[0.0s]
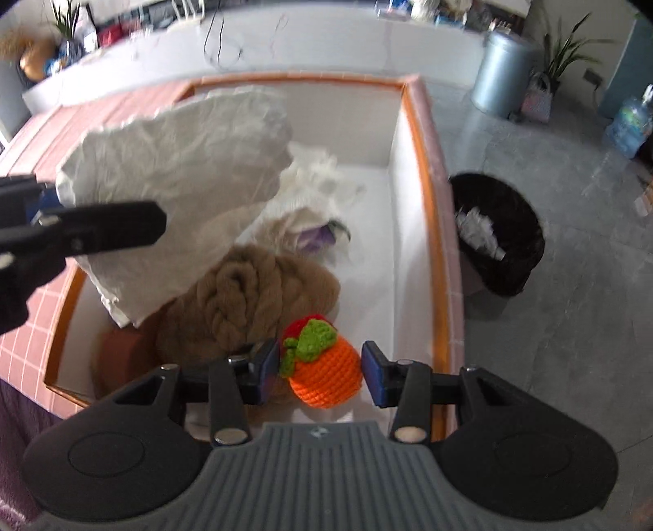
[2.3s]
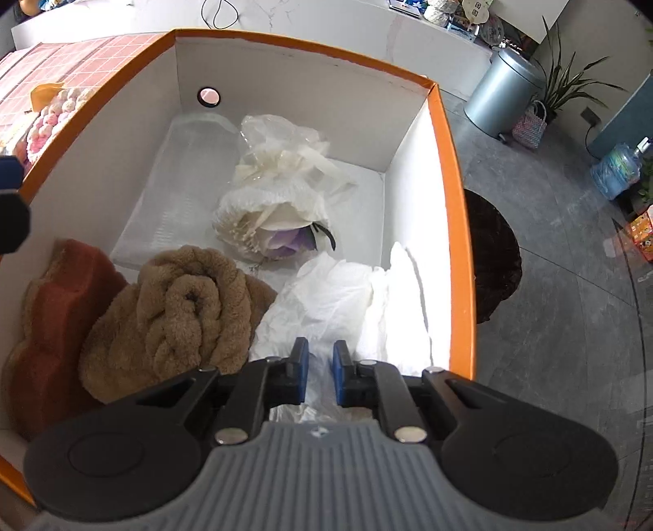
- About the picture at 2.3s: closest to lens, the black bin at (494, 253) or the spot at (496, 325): black bin at (494, 253)
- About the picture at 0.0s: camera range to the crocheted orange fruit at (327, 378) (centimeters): 13.0
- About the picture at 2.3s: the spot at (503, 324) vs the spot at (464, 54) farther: spot at (464, 54)
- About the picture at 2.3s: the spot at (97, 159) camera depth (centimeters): 15.3
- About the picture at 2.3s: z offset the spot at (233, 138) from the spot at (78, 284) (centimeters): 13.8
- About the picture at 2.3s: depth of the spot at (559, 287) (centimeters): 90.4
